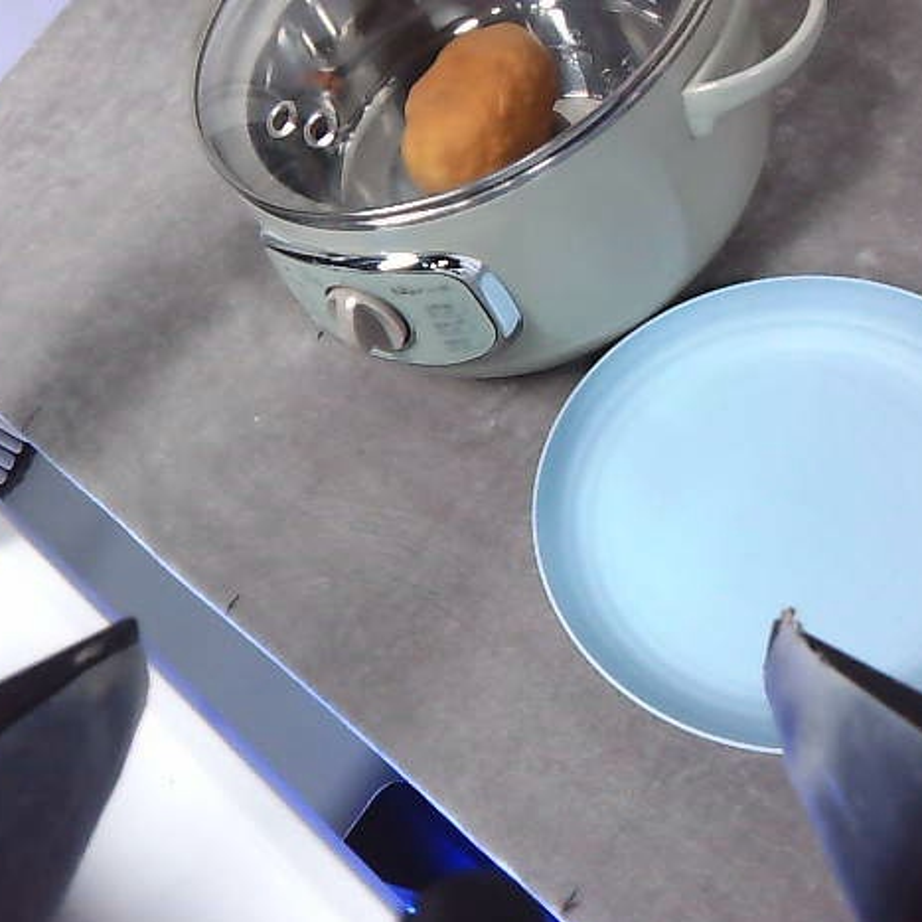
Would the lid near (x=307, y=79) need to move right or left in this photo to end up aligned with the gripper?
right

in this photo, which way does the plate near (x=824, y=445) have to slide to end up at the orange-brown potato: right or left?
left

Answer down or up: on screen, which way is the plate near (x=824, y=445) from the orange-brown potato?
down

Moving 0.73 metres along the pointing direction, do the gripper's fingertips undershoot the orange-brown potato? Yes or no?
no

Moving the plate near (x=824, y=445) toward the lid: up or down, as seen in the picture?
up

